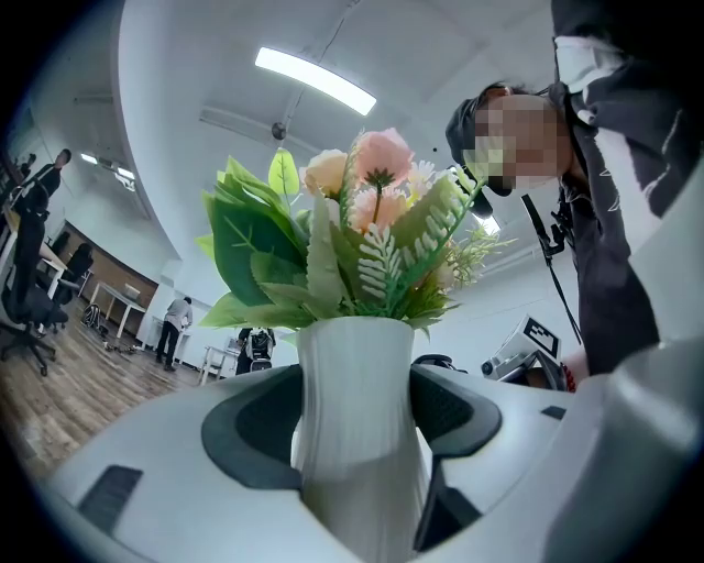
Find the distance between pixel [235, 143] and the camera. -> The camera is 163.5 cm from pixel [235, 143].
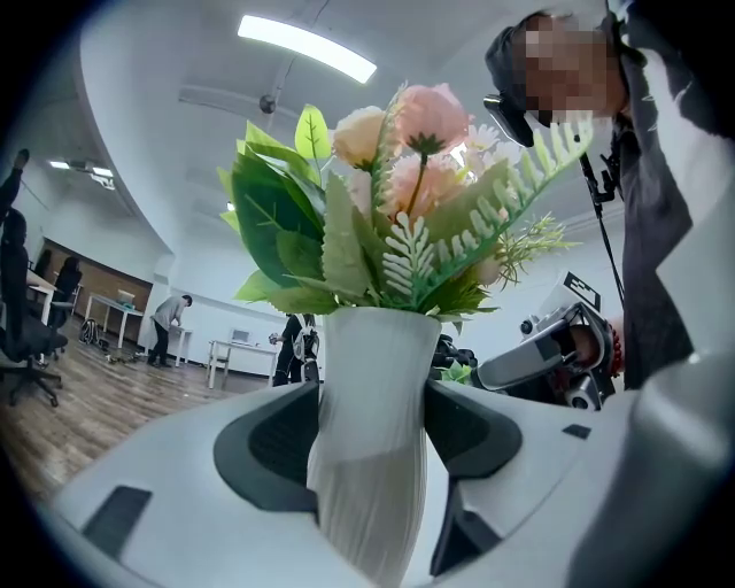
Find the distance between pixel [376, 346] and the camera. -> The camera is 8.6 cm from pixel [376, 346].
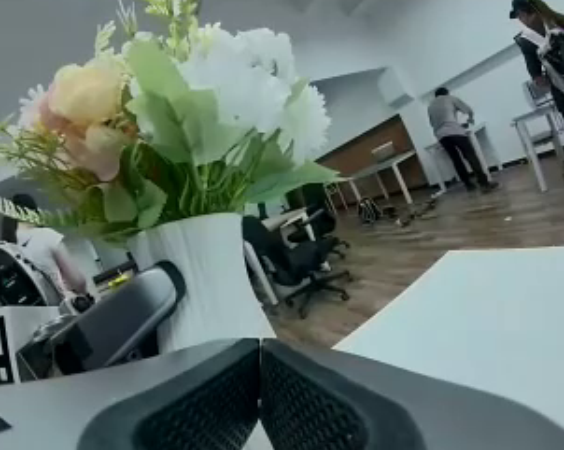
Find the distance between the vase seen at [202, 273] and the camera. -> The camera is 16.0 cm from the vase seen at [202, 273].
